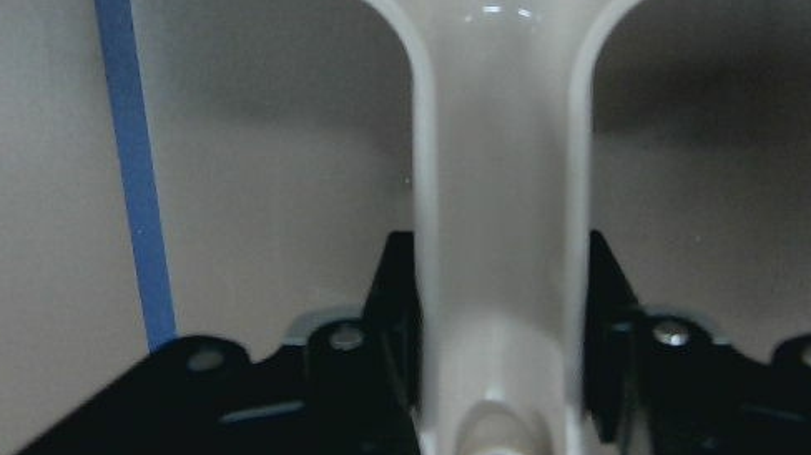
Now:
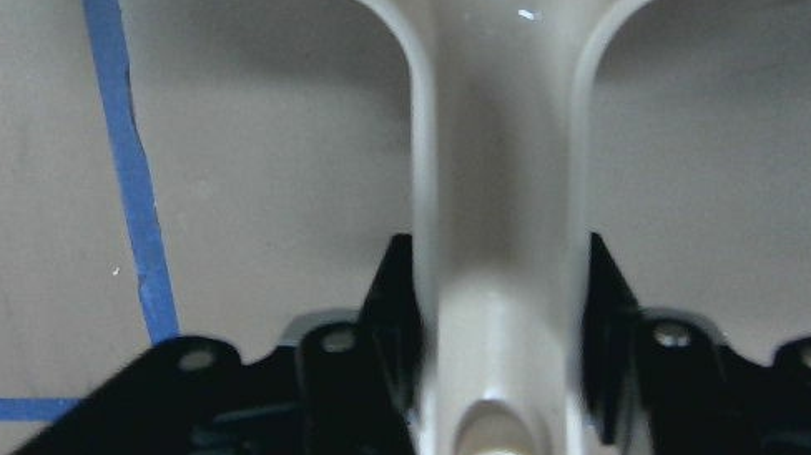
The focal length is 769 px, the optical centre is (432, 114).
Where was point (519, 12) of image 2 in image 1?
moved
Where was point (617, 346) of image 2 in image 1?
on the gripper
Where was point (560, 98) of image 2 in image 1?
moved
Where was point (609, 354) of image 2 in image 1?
on the gripper
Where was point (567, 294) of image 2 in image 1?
moved
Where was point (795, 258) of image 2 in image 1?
out of view
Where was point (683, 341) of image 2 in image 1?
on the gripper
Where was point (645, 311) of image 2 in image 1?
on the gripper
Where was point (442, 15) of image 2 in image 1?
moved
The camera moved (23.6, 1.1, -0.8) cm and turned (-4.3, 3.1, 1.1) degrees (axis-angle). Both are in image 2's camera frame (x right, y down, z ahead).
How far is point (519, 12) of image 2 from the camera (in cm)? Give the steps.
Match in image 1: it moved, so can't triangulate
Depth by eye ≈ 14.4 cm
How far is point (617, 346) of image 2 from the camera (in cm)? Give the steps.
Match in image 1: it moves with the camera, so can't triangulate
Depth by eye ≈ 11.4 cm
